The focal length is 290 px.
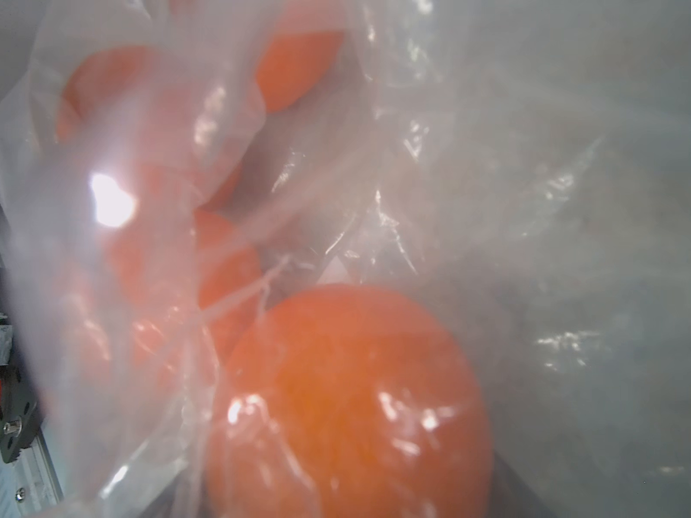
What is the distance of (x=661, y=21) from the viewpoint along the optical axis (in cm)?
10.5

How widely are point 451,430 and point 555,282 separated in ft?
0.22

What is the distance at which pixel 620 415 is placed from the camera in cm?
9.2

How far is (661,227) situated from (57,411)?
0.40 m

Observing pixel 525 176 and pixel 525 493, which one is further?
pixel 525 176

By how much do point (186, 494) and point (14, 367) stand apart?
34.9 centimetres

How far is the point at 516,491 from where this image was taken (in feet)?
0.21

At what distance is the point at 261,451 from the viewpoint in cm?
6.7

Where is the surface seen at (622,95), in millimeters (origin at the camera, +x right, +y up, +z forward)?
(98, 54, 106)

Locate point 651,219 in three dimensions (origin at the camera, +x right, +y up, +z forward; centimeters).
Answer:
(10.1, 1.2, 9.6)

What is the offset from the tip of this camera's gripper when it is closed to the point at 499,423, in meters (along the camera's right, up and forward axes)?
(0.057, -0.002, 0.013)

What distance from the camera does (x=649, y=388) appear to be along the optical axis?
90 millimetres

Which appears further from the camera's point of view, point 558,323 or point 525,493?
point 558,323

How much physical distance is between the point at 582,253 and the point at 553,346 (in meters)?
0.03

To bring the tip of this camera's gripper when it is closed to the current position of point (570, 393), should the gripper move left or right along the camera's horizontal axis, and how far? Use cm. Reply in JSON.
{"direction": "right", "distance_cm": 7.8}

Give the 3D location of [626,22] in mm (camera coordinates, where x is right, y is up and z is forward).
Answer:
(102, 80, 110)

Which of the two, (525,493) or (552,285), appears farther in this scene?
(552,285)

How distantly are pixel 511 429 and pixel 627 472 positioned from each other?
33 millimetres

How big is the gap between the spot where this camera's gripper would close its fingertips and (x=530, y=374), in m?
0.07

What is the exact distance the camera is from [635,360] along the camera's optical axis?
9.3 cm

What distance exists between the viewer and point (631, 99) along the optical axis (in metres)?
0.10

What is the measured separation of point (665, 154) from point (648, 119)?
13 mm

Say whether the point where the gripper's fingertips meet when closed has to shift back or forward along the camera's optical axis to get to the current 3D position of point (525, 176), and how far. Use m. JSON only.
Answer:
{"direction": "forward", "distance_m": 0.020}

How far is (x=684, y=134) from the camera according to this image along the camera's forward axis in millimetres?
97

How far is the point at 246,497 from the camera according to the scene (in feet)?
0.21
